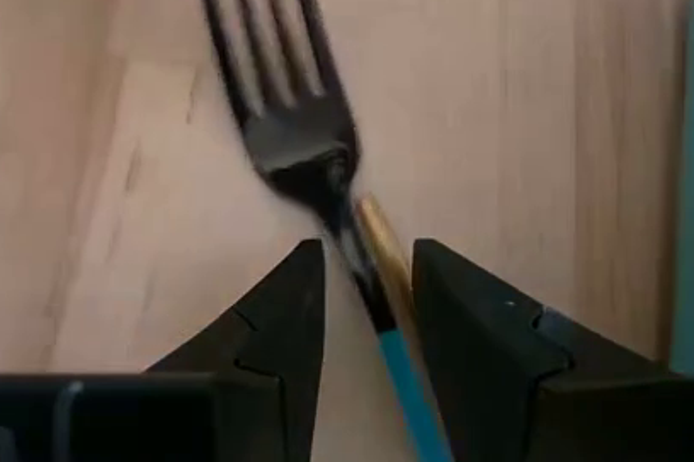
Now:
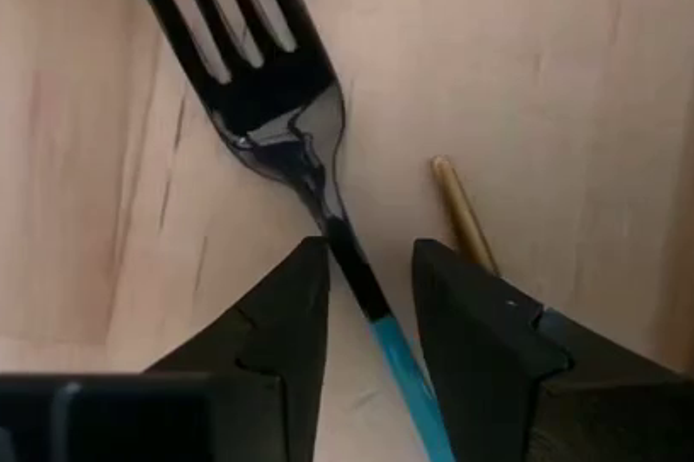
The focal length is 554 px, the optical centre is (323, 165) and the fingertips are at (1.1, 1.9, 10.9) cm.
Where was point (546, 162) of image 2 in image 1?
[461, 204]
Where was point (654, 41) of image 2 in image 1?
[538, 108]
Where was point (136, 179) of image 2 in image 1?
[86, 224]
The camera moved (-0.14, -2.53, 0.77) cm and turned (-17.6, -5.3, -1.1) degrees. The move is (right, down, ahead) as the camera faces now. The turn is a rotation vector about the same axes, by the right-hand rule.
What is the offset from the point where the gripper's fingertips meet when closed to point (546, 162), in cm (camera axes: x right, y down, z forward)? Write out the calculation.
Match in image 1: (461, 204)
Lens distortion: small
Without the rotation = (461, 204) rotated by (17.6, 5.3, 1.1) degrees = (522, 33)
Disparity in y = 33 - 162 = -129 px
Pixels from centre = 33 - 165 = -132 px
Depth = (focal length · move down - pixels from centre · move ahead) / disparity = (554 · (-2.53) - (-132) · 0.77) / (-129) = (-1401.62 - (-101.64)) / (-129) = -1299.98 / (-129) = 10.1 cm
Right of the camera = (x - centre x) · depth / focal length = (546 - 323) · 10.1 / 554 = 4.1 cm
Down from the camera = (y - centre y) · depth / focal length = (162 - 165) · 10.1 / 554 = -0.1 cm
Offset = (right, down, depth) - fingertips = (4.1, -0.1, 10.1) - (1.1, 1.9, 10.9) = (3.0, -2.0, -0.8) cm
Would closing now pinch that exact spot? no
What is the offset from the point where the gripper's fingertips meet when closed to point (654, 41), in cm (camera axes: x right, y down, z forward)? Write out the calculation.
Match in image 1: (538, 108)
Lens distortion: small
Without the rotation = (538, 108) rotated by (17.6, 5.3, 1.1) degrees = (624, -77)
Disparity in y = -77 - 41 = -118 px
Pixels from centre = -77 - 165 = -242 px
Depth = (focal length · move down - pixels from centre · move ahead) / disparity = (554 · (-2.53) - (-242) · 0.77) / (-118) = (-1401.62 - (-186.34)) / (-118) = -1215.28 / (-118) = 10.3 cm
Right of the camera = (x - centre x) · depth / focal length = (654 - 323) · 10.3 / 554 = 6.2 cm
Down from the camera = (y - centre y) · depth / focal length = (41 - 165) · 10.3 / 554 = -2.3 cm
Offset = (right, down, depth) - fingertips = (6.2, -2.3, 10.3) - (1.1, 1.9, 10.9) = (5.1, -4.2, -0.6) cm
Would closing now pinch that exact spot? no
